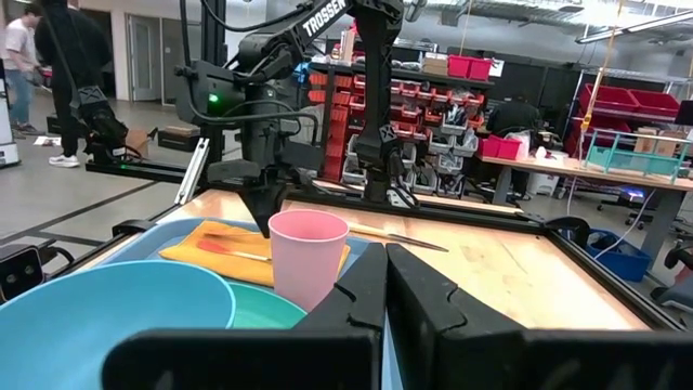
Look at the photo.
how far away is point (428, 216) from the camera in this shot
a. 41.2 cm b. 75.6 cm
b.
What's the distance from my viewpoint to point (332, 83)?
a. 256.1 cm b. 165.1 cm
a.
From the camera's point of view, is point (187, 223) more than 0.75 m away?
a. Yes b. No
b.
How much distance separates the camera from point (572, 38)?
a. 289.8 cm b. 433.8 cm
b.
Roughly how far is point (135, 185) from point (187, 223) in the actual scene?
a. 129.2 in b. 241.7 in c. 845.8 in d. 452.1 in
a.
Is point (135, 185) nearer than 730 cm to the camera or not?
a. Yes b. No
a.
